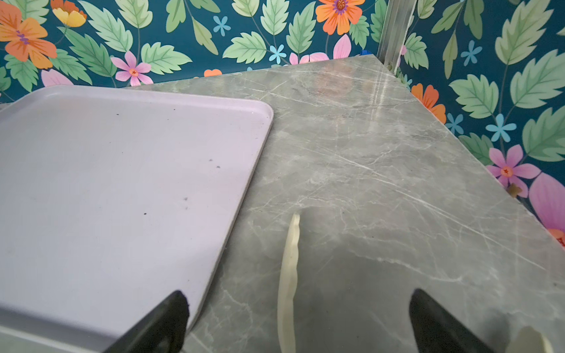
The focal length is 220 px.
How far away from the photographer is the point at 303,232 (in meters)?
0.194

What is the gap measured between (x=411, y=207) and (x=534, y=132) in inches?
7.16

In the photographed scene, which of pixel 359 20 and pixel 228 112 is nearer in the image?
pixel 228 112

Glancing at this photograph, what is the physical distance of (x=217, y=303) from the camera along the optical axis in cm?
16.7

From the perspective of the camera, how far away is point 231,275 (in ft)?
0.582

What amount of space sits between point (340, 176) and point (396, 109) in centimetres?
14.6

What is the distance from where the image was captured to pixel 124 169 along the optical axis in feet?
0.842

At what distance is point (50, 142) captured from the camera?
0.296 metres

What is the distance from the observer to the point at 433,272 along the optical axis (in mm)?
164

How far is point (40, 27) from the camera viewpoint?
1.131ft

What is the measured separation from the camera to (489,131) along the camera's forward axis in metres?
0.278

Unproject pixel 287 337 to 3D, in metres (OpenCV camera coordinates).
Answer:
(0.004, 0.100, 0.149)

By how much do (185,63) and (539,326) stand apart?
1.684ft

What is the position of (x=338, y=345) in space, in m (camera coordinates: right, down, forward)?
(0.037, 0.102, 0.144)

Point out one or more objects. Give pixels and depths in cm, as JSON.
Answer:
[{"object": "thin cream strip", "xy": [290, 257], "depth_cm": 18.2}, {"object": "flat lilac tray", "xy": [100, 188], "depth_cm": 24.2}]

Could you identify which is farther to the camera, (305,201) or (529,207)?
(529,207)

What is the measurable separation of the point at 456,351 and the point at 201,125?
0.991 feet

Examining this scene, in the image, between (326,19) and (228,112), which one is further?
(326,19)
